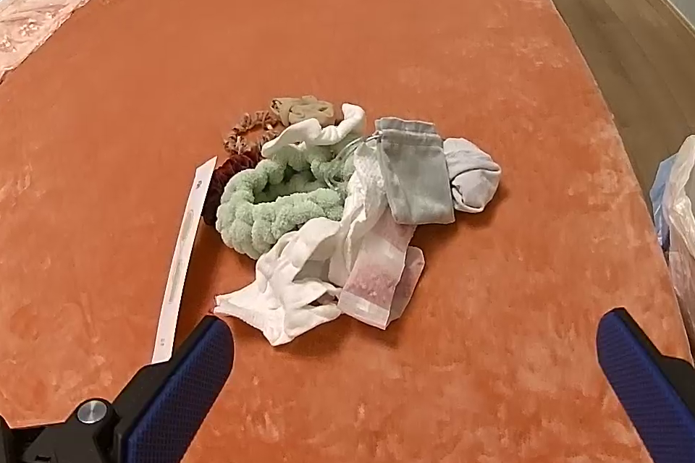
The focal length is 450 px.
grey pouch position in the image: x=415, y=178
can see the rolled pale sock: yes
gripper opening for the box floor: box floor not visible
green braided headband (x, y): x=266, y=206
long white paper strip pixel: x=181, y=249
